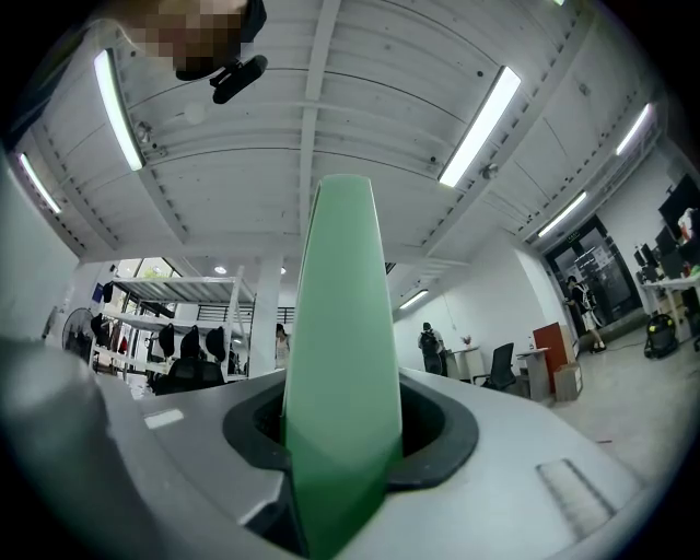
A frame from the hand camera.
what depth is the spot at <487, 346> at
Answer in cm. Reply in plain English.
It's 232 centimetres away.
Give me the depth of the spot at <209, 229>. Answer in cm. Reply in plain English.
It's 191 centimetres away.
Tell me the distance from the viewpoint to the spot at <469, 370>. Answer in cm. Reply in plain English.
Looks like 230 centimetres.
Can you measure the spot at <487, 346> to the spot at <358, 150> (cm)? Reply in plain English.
It's about 348 centimetres.
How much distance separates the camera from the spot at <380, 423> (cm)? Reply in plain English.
It's about 5 centimetres away.
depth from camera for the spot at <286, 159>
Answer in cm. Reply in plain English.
It's about 136 centimetres away.
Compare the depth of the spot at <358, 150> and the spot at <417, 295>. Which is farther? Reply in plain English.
the spot at <417, 295>
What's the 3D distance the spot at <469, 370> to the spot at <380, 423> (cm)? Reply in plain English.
The distance is about 338 centimetres.
